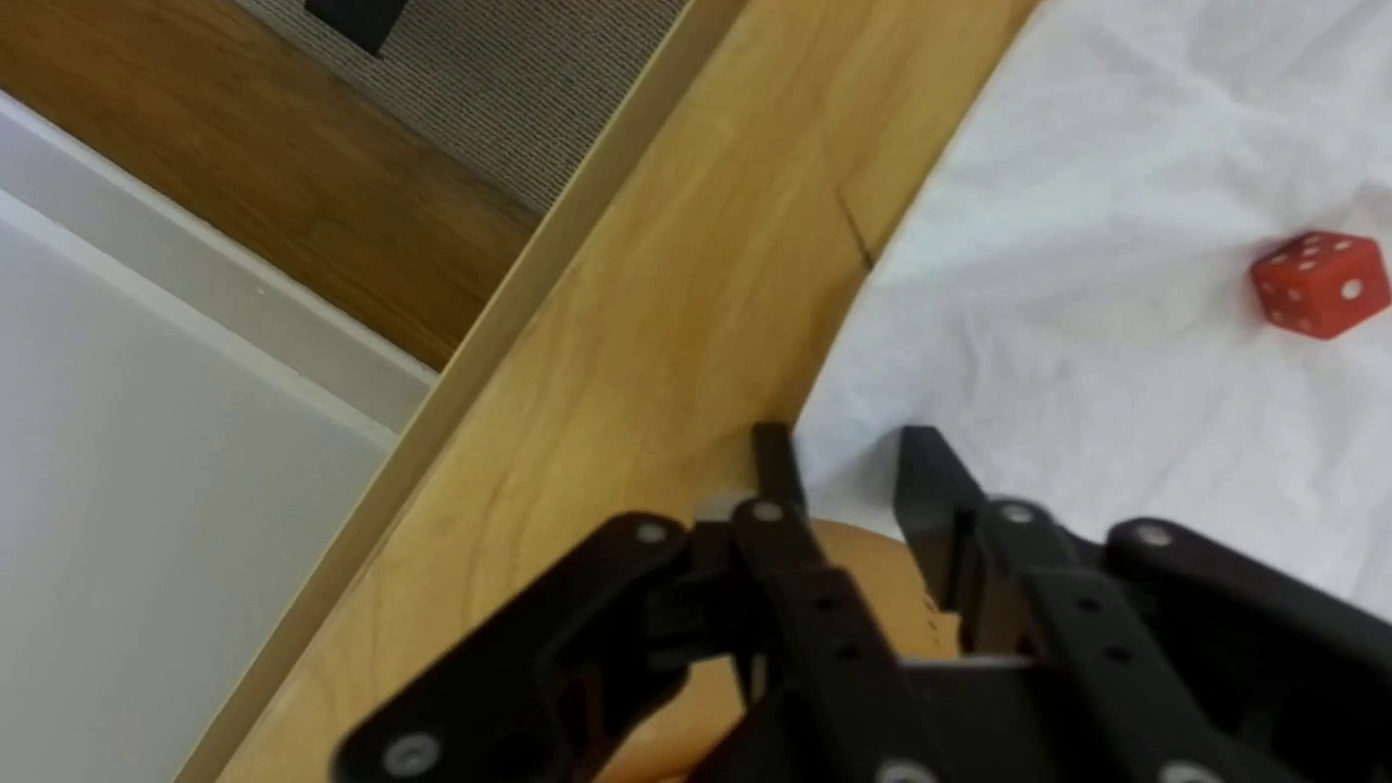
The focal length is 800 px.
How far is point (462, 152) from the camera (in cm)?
88.5
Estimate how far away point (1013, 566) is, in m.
0.112
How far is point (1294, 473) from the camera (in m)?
0.178
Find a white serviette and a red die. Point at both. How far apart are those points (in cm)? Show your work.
White serviette: at (1089, 369), depth ≈ 16.8 cm
Red die: at (1322, 284), depth ≈ 15.1 cm
Difference across the image ≈ 3.9 cm
Depth difference = 16.8 − 15.1 = 1.7 cm
Straight-line distance = √(difference across the image² + depth difference²) = √(3.9² + 1.7²) = 4.3 cm
